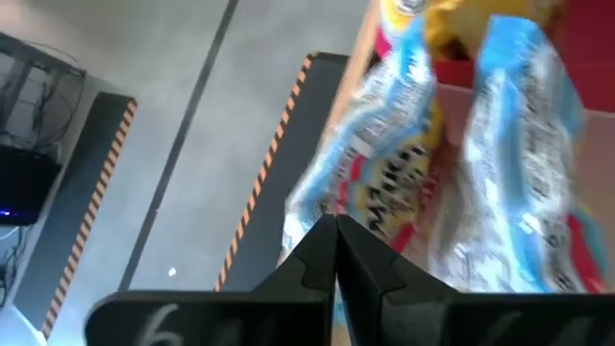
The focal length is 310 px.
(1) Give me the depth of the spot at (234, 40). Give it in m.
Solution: Around 1.59 m
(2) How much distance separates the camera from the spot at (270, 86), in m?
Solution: Around 1.42 m
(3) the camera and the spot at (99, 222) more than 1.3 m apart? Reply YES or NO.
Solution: YES
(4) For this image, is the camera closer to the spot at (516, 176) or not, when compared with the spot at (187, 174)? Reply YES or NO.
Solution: YES
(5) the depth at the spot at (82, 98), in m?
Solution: Around 2.18 m
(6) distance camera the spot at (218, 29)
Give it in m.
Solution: Around 1.68 m
